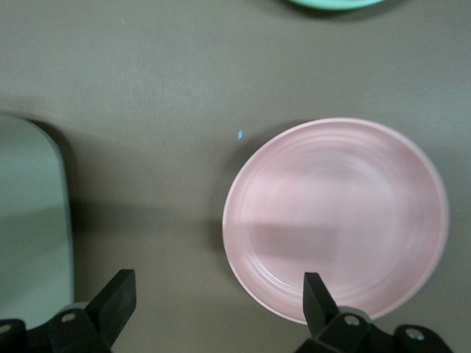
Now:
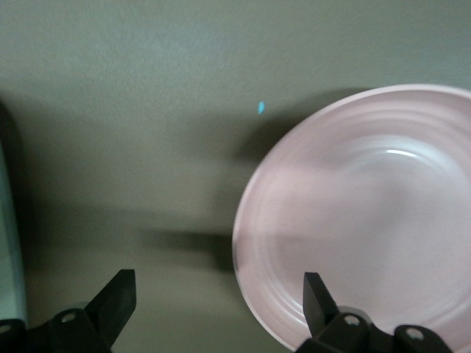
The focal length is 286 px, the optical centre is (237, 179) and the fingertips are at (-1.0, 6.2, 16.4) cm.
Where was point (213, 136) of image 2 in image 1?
[208, 155]
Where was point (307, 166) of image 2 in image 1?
[274, 174]
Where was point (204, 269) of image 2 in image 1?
[204, 250]
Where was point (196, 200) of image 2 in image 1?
[197, 200]
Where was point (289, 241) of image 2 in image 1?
[264, 229]
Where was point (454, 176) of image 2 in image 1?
[378, 179]
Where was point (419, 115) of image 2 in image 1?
[348, 138]
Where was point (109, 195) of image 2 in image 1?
[136, 198]
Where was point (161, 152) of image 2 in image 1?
[172, 167]
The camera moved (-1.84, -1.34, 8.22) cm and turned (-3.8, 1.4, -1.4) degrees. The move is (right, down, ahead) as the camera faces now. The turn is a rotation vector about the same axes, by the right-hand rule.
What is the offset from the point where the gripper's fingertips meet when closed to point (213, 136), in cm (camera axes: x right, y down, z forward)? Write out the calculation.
In image 1: (208, 155)
Lens distortion: small
Without the rotation = (208, 155) rotated by (3.8, -1.4, 1.4) degrees = (201, 135)
Parallax in x = 201 - 213 = -12 px
Pixels from centre = 201 - 237 = -36 px
Depth = (focal length * move right - pixels from centre * move ahead) / parallax = (286 * (-1.84) - (-36) * 8.22) / (-12) = (-526.24 - (-295.92)) / (-12) = -230.32 / (-12) = 19.2 cm
Right of the camera = (x - centre x) * depth / focal length = (213 - 237) * 19.2 / 286 = -1.6 cm
Down from the camera = (y - centre y) * depth / focal length = (136 - 179) * 19.2 / 286 = -2.9 cm
Offset = (right, down, depth) - fingertips = (-1.6, -2.9, 19.2) - (-1.0, 6.2, 16.4) = (-0.6, -9.1, 2.8) cm
Between the fingers? no
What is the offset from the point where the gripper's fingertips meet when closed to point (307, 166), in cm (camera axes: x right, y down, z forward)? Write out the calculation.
In image 1: (274, 174)
Lens distortion: small
Without the rotation = (274, 174) rotated by (3.8, -1.4, 1.4) degrees = (267, 156)
Parallax in x = 267 - 307 = -40 px
Pixels from centre = 267 - 237 = 30 px
Depth = (focal length * move right - pixels from centre * move ahead) / parallax = (286 * (-1.84) - 30 * 8.22) / (-40) = (-526.24 - 246.6) / (-40) = -772.84 / (-40) = 19.3 cm
Right of the camera = (x - centre x) * depth / focal length = (307 - 237) * 19.3 / 286 = 4.7 cm
Down from the camera = (y - centre y) * depth / focal length = (166 - 179) * 19.3 / 286 = -0.9 cm
Offset = (right, down, depth) - fingertips = (4.7, -0.9, 19.3) - (-1.0, 6.2, 16.4) = (5.7, -7.1, 2.9) cm
Between the fingers? no
